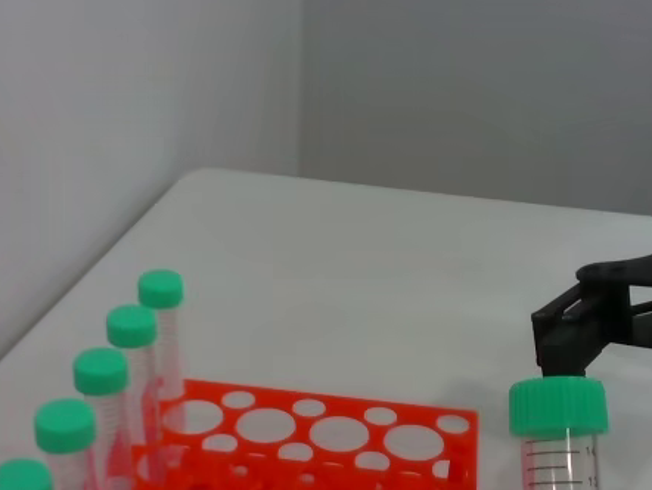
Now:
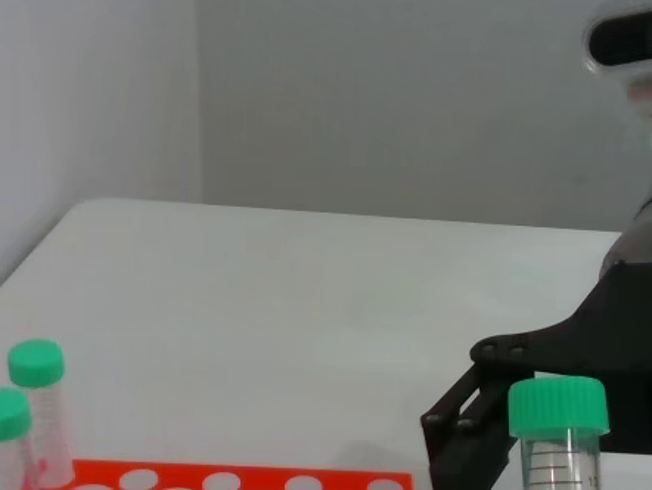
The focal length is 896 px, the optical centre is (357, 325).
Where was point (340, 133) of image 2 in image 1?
[434, 118]
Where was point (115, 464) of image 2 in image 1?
[220, 385]
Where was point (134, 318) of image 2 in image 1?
[236, 273]
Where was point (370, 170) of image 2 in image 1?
[462, 155]
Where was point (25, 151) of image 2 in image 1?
[147, 119]
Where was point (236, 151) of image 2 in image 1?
[334, 132]
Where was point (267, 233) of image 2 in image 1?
[360, 205]
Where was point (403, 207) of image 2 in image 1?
[492, 192]
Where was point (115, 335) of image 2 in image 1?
[219, 287]
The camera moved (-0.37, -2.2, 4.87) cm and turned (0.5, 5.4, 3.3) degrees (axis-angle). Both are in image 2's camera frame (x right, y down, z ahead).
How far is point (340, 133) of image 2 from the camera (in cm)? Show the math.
Match in image 1: (434, 118)
Lens distortion: small
With the camera's turn undone = (434, 118) rotated by (-0.5, -5.4, -3.3) degrees = (338, 125)
Shift in y = 125 - 133 = -8 px, too small to triangulate
Depth by eye ≈ 115.4 cm
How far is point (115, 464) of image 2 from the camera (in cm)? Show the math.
Match in image 1: (220, 385)
Lens distortion: small
With the camera's turn undone = (220, 385) rotated by (-0.5, -5.4, -3.3) degrees = (136, 404)
Shift in y = 404 - 464 = -60 px
Pixels from centre = 404 - 325 = 79 px
Depth = (focal length * move down - pixels from centre * move ahead) / shift = (896 * (-2.2) - 79 * 4.87) / (-60) = (-1971.2 - 384.73) / (-60) = -2355.93 / (-60) = 39.3 cm
